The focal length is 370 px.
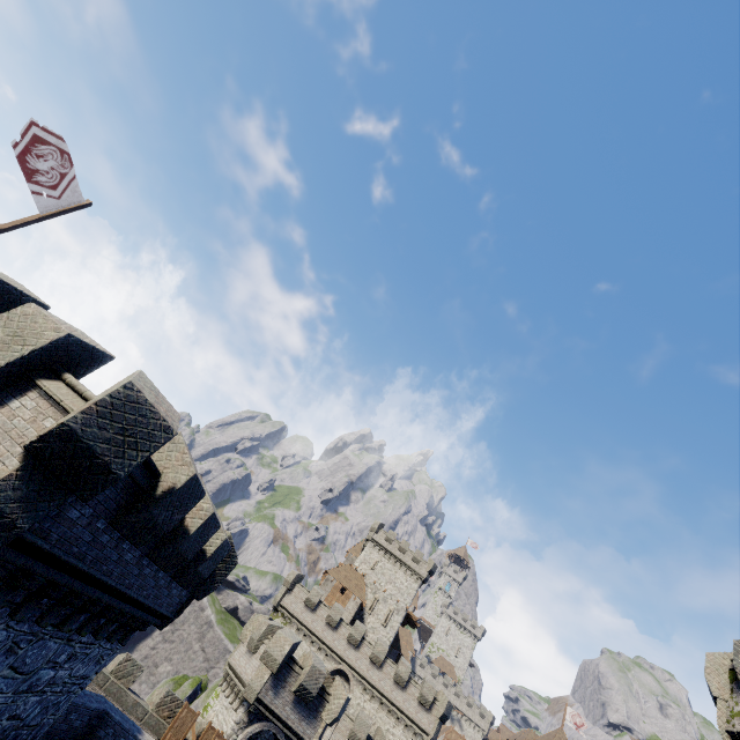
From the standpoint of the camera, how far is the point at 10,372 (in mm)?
6844

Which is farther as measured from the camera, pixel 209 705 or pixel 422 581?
pixel 422 581

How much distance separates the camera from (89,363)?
8.09 m

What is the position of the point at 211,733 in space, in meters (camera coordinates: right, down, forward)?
(-8.71, 19.93, 20.28)

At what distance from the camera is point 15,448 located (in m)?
6.27

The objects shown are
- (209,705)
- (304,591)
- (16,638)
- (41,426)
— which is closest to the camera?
(41,426)

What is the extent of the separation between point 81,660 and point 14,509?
27.0 feet

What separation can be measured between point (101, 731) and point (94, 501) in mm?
16027

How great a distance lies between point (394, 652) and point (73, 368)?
68437 mm

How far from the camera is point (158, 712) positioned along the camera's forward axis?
64.1 feet

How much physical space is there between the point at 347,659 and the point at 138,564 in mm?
39580

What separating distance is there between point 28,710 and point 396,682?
3942 cm

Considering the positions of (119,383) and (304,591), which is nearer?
(119,383)

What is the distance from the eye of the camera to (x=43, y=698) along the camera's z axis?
9.98 meters

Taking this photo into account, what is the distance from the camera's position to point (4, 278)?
8.33m

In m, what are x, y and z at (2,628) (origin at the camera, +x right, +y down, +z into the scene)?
(-7.39, 5.20, 7.45)

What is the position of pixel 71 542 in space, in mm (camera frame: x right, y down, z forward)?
(-5759, 3331, 7129)

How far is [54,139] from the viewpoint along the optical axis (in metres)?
10.9

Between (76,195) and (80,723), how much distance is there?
20.0m

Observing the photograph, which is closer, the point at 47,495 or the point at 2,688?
the point at 47,495

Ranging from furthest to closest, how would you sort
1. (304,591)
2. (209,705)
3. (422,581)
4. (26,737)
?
1. (422,581)
2. (304,591)
3. (209,705)
4. (26,737)

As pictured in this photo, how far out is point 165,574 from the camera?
441 inches

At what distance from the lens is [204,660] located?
65.4 meters
